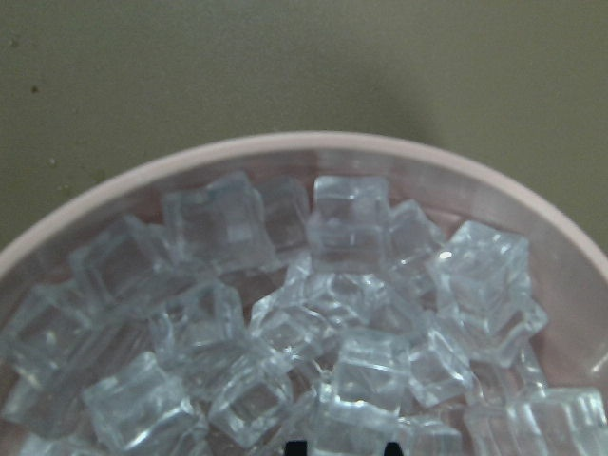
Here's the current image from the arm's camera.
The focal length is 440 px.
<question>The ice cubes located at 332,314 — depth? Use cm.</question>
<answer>14</answer>
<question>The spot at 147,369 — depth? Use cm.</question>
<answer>14</answer>
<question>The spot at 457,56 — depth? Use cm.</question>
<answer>19</answer>
